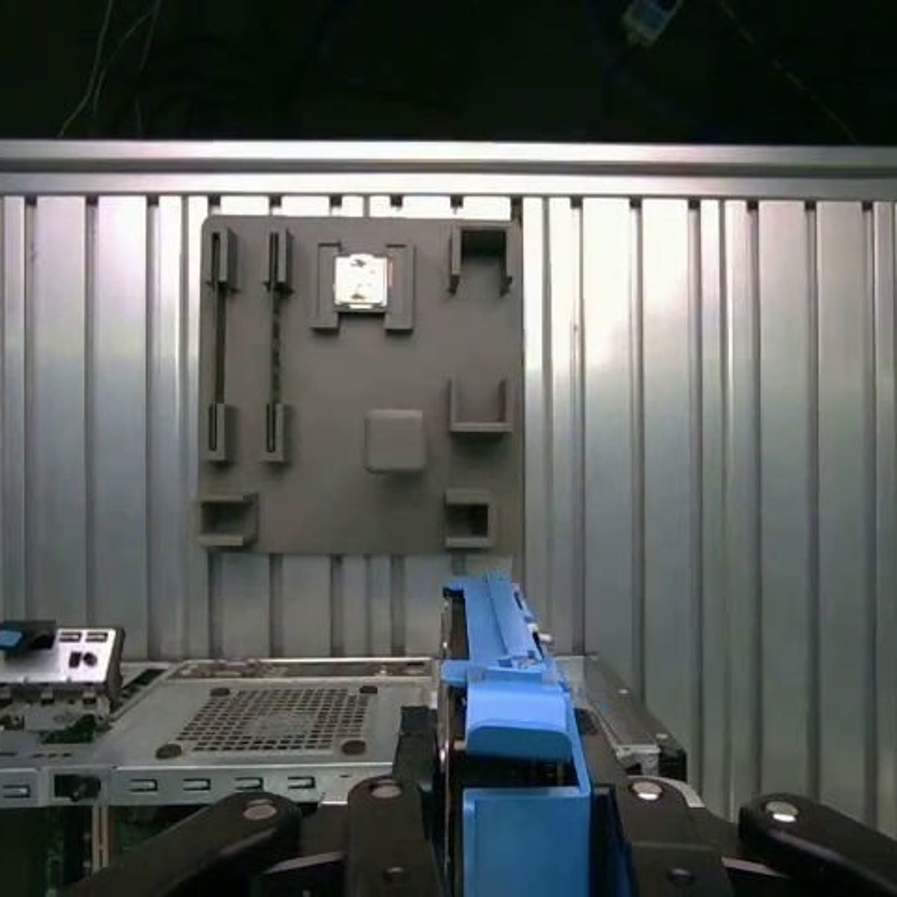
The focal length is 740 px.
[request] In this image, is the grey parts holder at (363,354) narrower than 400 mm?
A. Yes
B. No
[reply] A
